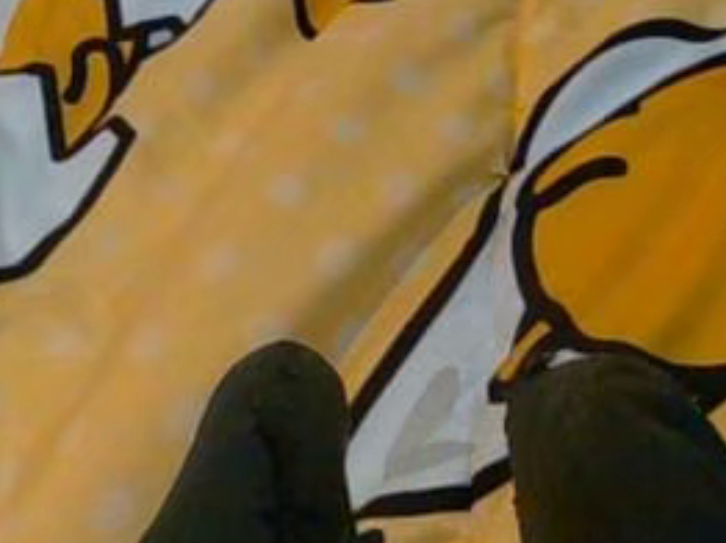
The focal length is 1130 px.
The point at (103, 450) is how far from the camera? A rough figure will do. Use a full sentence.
The point at (103, 450) appears at a camera distance of 28 cm.
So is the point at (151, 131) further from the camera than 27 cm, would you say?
yes
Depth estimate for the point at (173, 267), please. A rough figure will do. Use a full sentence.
In camera coordinates, the point at (173, 267) has a depth of 31 cm.
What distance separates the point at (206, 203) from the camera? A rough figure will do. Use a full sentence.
In camera coordinates, the point at (206, 203) has a depth of 33 cm.
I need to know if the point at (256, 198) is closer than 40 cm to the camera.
yes
